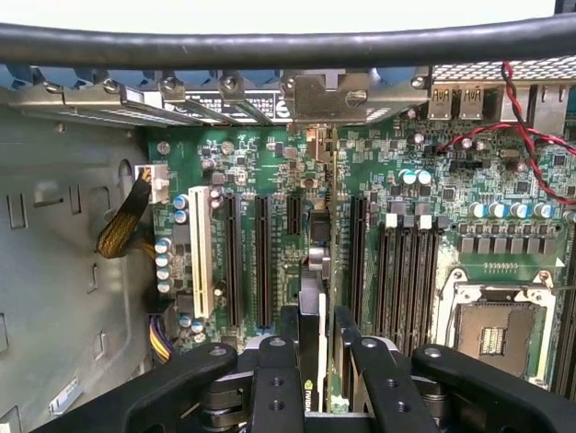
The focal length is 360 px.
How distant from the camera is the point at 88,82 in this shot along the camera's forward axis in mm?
117

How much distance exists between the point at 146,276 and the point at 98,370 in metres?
0.068

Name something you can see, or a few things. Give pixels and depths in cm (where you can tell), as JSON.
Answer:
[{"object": "silver metal bracket", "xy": [330, 95]}, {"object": "gpu", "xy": [312, 382]}, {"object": "green motherboard", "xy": [260, 162], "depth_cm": 23.3}, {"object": "open processor socket", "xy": [495, 337], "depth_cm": 24.3}, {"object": "red-and-black twisted wire", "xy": [526, 134]}]

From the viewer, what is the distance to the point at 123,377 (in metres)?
0.221

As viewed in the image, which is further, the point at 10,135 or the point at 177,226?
the point at 177,226

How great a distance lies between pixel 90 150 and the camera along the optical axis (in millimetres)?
185

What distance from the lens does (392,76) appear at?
0.357 feet

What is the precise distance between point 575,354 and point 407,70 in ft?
0.819

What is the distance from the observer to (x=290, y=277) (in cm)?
24.4

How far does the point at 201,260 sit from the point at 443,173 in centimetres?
16.3

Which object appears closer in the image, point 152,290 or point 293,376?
point 293,376

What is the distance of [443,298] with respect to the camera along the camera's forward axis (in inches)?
9.40

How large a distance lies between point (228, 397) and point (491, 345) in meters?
0.218

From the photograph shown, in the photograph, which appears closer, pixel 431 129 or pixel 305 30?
pixel 305 30

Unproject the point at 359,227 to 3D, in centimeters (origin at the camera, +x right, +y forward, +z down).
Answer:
(4.5, 22.8, 0.7)

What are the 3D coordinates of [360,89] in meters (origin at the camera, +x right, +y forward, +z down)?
(0.023, 0.118, -0.041)

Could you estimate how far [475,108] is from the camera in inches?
8.09

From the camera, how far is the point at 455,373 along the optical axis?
0.308ft
